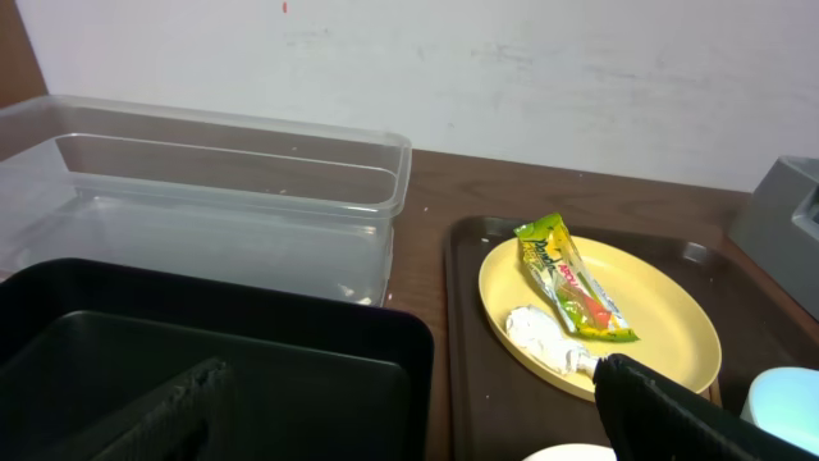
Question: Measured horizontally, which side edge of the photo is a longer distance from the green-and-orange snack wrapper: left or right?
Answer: Left

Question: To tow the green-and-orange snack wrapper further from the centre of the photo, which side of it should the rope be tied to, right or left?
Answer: Right

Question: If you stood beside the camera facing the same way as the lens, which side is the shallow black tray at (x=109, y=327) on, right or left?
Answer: Left

